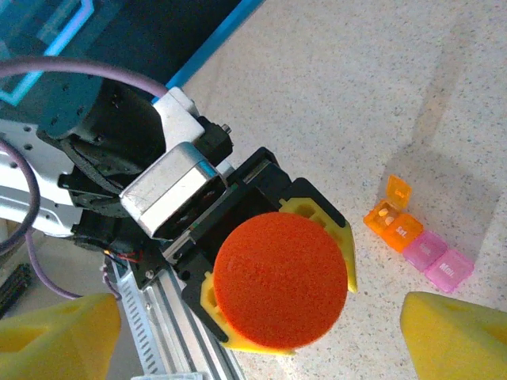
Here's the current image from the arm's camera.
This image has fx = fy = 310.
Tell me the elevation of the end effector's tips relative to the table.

~303 mm

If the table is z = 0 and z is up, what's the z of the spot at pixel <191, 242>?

~243 mm

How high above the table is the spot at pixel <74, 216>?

~155 mm

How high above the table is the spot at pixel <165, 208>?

~300 mm

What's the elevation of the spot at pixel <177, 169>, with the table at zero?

~302 mm

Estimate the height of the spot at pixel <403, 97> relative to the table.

~0 mm

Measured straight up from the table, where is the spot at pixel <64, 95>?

~315 mm

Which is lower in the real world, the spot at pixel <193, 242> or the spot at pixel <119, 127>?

the spot at pixel <193, 242>

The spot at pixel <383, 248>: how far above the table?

~0 mm

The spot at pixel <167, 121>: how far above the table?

~302 mm

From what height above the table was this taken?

~389 mm

